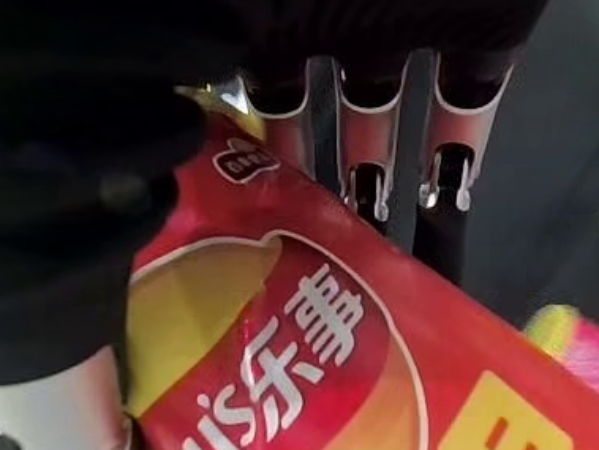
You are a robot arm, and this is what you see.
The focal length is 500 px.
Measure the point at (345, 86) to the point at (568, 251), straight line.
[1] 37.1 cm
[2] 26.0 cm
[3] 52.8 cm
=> [3] 52.8 cm
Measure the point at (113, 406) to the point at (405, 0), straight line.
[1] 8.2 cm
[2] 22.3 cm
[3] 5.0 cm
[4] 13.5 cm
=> [1] 8.2 cm
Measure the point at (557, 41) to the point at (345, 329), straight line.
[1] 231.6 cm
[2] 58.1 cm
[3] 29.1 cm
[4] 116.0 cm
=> [2] 58.1 cm
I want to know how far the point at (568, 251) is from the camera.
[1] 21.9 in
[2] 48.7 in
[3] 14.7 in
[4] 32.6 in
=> [1] 21.9 in
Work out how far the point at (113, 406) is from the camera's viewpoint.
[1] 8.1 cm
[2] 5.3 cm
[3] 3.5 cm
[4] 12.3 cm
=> [1] 8.1 cm
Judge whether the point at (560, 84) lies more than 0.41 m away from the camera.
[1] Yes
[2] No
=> [1] Yes
